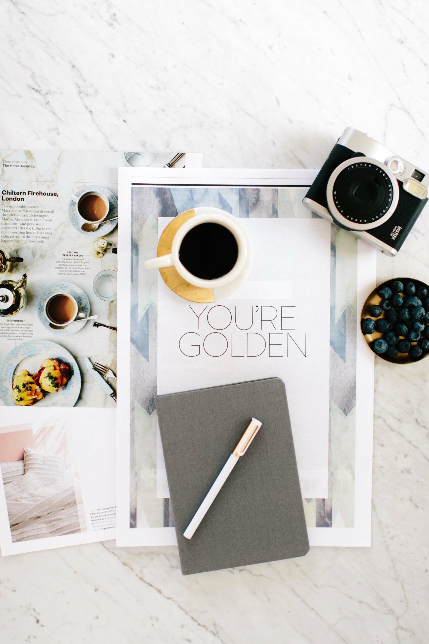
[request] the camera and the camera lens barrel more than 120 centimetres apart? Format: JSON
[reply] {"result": false}
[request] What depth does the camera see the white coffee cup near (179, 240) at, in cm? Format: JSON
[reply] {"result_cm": 46.6}
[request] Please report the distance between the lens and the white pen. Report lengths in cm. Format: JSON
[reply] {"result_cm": 50.2}
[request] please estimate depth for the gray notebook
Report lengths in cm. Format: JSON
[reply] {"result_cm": 51.1}
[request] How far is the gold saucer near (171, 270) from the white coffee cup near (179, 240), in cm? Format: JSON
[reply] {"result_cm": 4.3}
